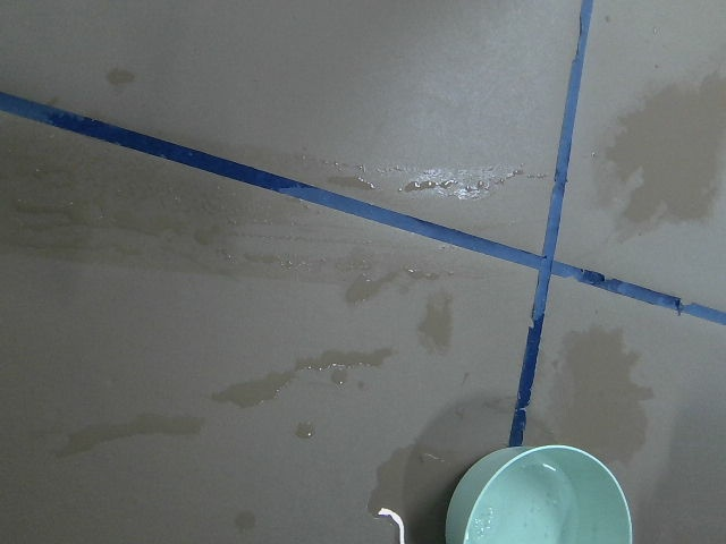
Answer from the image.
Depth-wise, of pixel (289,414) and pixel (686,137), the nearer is pixel (289,414).
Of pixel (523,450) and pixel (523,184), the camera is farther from pixel (523,184).
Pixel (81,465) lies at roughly 27.8 cm from the camera.
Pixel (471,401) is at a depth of 35.0 cm.
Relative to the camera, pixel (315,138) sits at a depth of 32.9 cm.
